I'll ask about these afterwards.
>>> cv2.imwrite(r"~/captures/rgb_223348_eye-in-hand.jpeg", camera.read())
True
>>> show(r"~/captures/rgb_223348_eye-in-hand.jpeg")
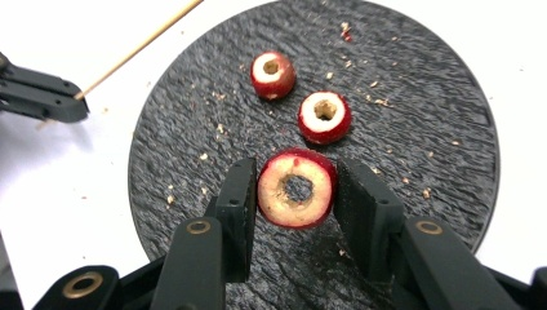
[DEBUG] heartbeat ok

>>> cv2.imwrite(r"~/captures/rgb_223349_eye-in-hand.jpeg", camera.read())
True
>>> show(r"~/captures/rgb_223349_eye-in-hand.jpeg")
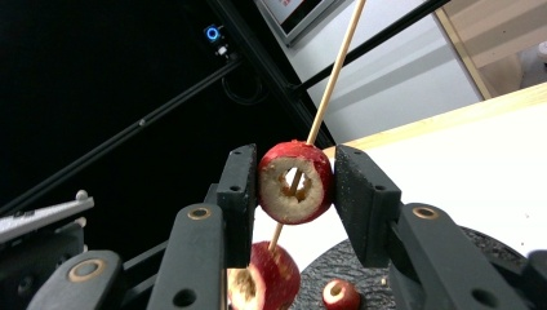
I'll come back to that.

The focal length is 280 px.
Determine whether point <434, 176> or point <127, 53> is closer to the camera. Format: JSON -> {"estimate": "point <434, 176>"}
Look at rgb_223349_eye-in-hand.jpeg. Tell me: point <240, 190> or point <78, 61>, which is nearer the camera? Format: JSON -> {"estimate": "point <240, 190>"}
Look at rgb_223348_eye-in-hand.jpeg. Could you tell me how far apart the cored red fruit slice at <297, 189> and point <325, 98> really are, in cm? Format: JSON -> {"estimate_cm": 5.4}
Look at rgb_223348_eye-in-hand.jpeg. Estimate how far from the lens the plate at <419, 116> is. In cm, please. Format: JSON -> {"estimate_cm": 15.7}
